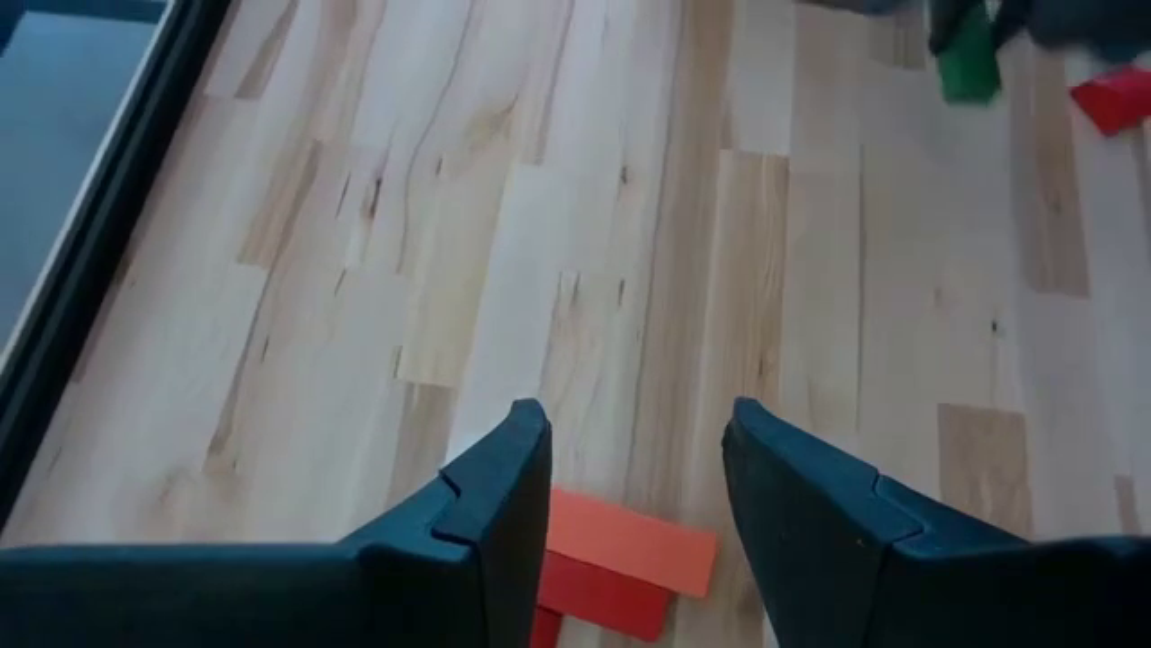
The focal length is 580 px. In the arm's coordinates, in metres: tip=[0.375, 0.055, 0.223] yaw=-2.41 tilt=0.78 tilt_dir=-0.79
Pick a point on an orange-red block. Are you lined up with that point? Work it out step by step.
Orange-red block: pixel (621, 544)
Going straight down, the gripper lands at: (625, 531)
Gap right in the image ≈ -0.003 m
Gap up in the image ≈ -0.006 m
Image right, in the arm's axes = (cos(yaw), sin(yaw)) = (cos(-2.41), sin(-2.41)) = (-0.744, -0.668)
Image up, in the arm's axes = (-sin(yaw), cos(yaw)) = (0.668, -0.744)
Move = gap right × image right + gap up × image up = -0.003 × (-0.744, -0.668) + (-0.006) × (0.668, -0.744) = (-0.002, 0.006) m
New position = tip + move = (0.375, 0.055) + (-0.002, 0.006) = (0.373, 0.061) m
Distance to move = √((-0.002)² + 0.006²) = 0.006 m
Lined up (within 0.02 m)? 0.006 < 0.02, so yes
